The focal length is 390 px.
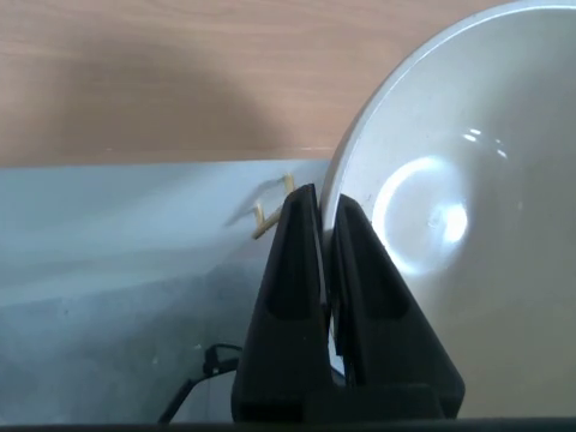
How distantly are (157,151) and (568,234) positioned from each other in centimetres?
20.4

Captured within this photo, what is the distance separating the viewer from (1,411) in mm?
762

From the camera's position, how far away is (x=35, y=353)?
802 mm

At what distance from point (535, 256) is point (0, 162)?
0.252m

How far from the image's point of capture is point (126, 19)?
0.238 meters

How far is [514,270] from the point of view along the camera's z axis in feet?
0.558

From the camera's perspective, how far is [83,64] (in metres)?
0.216

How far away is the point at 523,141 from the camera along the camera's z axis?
0.160 meters

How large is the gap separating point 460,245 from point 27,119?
8.57 inches

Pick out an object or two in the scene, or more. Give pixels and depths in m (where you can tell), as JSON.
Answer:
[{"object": "small gold fitting", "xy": [271, 219]}, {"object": "counter", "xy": [90, 72], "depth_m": 0.216}]

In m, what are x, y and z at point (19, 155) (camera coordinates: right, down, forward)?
(-0.129, -0.029, 0.186)

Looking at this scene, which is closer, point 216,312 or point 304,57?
point 304,57

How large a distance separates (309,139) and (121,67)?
12.3 centimetres

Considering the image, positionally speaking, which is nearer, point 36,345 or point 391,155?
point 391,155

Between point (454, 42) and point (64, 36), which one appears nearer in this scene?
point (454, 42)

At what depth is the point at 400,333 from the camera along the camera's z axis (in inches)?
2.95

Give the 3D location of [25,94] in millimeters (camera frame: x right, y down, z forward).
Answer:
(-133, -62, 197)

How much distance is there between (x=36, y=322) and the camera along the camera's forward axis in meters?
0.813
